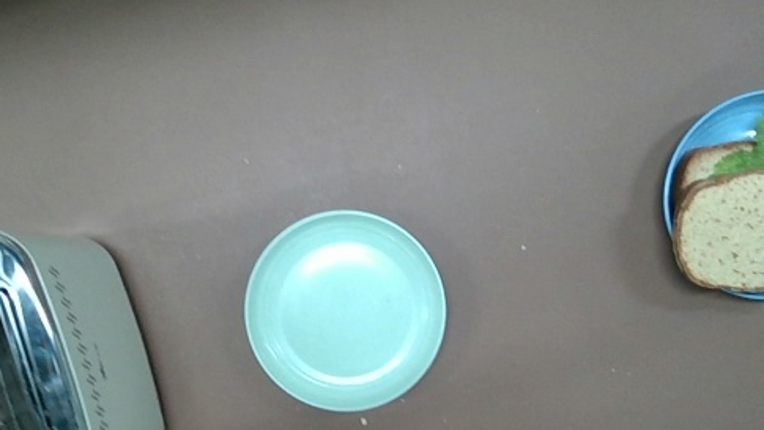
1. In pixel coordinates where y counts downward from the top row, which of the toast near (750, 229) or the toaster near (0, 341) has the larger y value?
the toaster
2. If the toast near (750, 229) and the toaster near (0, 341) swapped places, would the toast near (750, 229) end up farther left in the picture?
yes
3. Would a hand coming straight in from the left edge of the frame pass the toast near (750, 229)'s horizontal position before reaching the toaster near (0, 341)'s?
no
